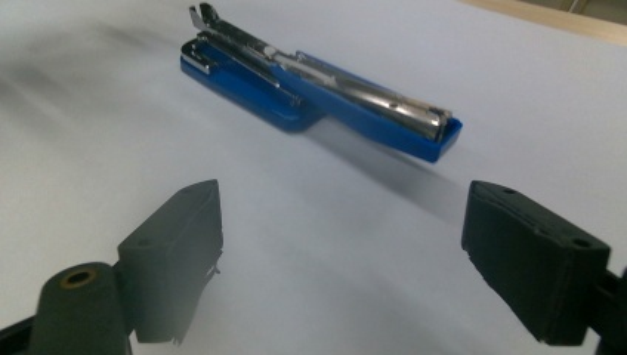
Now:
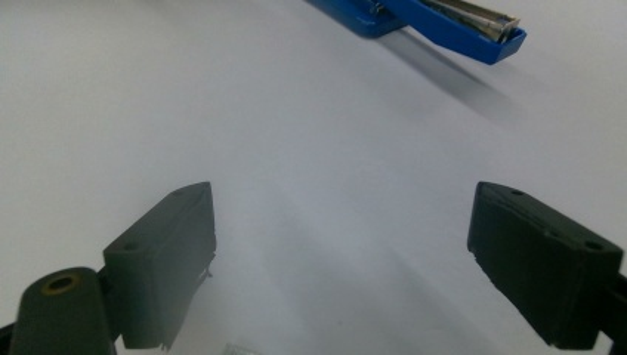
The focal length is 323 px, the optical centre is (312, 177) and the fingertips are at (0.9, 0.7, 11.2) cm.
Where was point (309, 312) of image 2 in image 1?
out of view
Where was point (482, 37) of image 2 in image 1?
[418, 135]
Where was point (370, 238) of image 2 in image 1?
out of view
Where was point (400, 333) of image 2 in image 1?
out of view
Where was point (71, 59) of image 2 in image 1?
out of view
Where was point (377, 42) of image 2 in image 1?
[305, 136]
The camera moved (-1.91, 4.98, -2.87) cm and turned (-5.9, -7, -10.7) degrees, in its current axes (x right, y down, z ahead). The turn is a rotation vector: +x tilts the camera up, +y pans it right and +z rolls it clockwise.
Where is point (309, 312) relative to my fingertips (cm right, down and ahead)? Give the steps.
Match in image 1: out of view, so can't triangulate
Depth: about 12.2 cm
Right of the camera = (x - centre x) * depth / focal length = (309 - 312) * 12.2 / 323 = -0.1 cm
Down from the camera = (y - centre y) * depth / focal length = (312 - 177) * 12.2 / 323 = 5.1 cm
Offset = (right, down, depth) - fingertips = (-0.1, 5.1, 12.2) - (0.9, 0.7, 11.2) = (-1.0, 4.4, 1.0) cm
Between the fingers? no
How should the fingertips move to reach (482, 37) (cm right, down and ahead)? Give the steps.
Match in image 1: (418, 135)
Lens distortion: small
With the camera's turn undone = (418, 135) rotated by (5.9, 7, 10.7) degrees = (475, 124)
Parallax in y = 124 - 37 = 87 px
Pixels from centre = 124 - 177 = -53 px
Depth = (focal length * move down - pixels from centre * move ahead) / parallax = (323 * 4.98 - (-53) * (-2.87)) / 87 = (1608.54 - 152.11) / 87 = 1456.43 / 87 = 16.7 cm
Right of the camera = (x - centre x) * depth / focal length = (482 - 312) * 16.7 / 323 = 8.8 cm
Down from the camera = (y - centre y) * depth / focal length = (37 - 177) * 16.7 / 323 = -7.2 cm
Offset = (right, down, depth) - fingertips = (8.8, -7.2, 16.7) - (0.9, 0.7, 11.2) = (7.9, -7.9, 5.5) cm
Between the fingers? no
